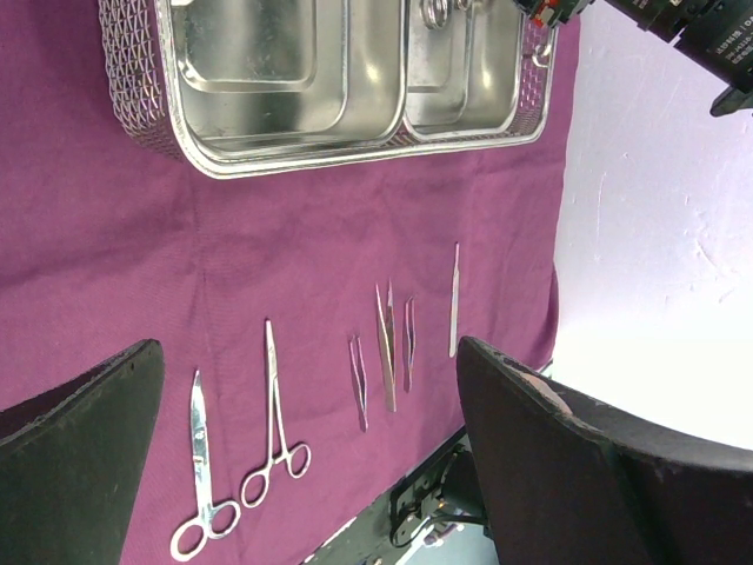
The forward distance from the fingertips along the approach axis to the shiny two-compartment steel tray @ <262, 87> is one hundred eighty-six millimetres.
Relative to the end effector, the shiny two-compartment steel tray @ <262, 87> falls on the left.
